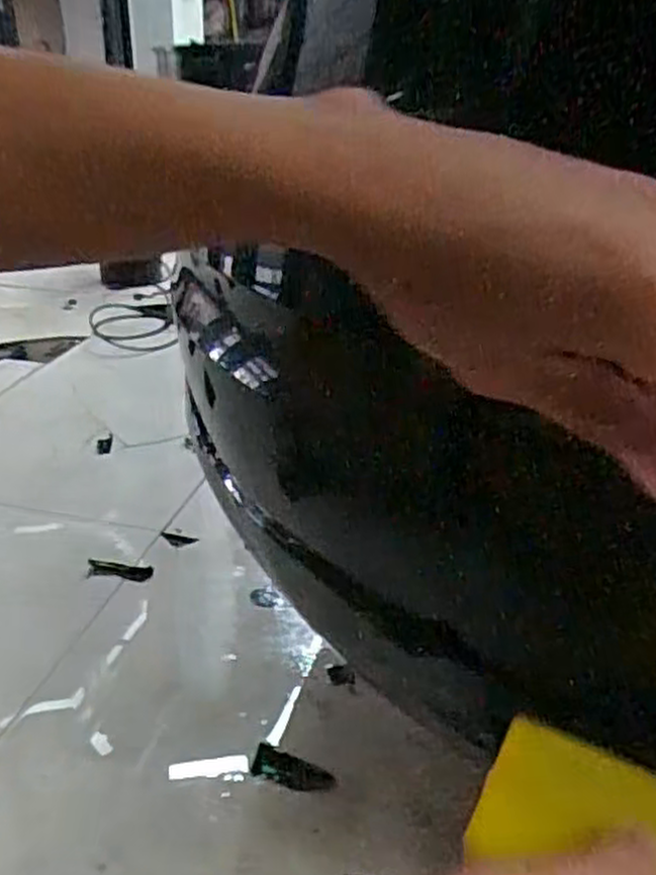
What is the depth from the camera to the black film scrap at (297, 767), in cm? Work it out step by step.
Opposite edges: (254, 756), (333, 786)
True span across the line of sight: about 9.2 cm
Span in the image = sqrt((333 - 254)^2 + (786 - 756)^2) = 85 px
Focal length: about 780 px
Depth = focal length * true span / span in the image = 780 * 9.2 / 85 = 84.4 cm
